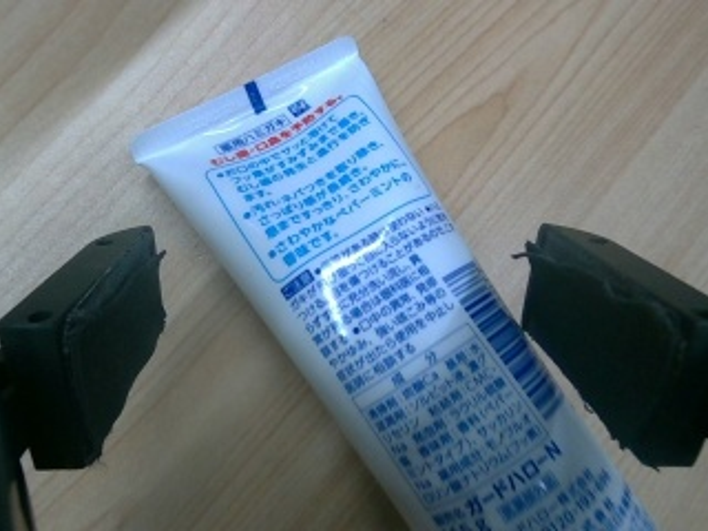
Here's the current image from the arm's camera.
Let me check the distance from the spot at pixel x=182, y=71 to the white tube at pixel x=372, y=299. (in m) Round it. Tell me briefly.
Somewhere around 0.08 m.
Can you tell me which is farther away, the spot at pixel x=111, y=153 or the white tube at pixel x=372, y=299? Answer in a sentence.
The farther one is the spot at pixel x=111, y=153.
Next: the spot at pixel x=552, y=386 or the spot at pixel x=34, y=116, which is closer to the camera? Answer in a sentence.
That would be the spot at pixel x=552, y=386.
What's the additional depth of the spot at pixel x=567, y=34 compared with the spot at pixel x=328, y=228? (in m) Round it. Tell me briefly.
Roughly 0.05 m farther from the camera.
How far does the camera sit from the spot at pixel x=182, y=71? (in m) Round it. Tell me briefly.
0.12 m, roughly.
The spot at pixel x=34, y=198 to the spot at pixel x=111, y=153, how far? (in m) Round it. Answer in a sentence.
The distance is about 0.02 m.
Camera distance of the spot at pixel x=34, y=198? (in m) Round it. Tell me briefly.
About 0.11 m from the camera.
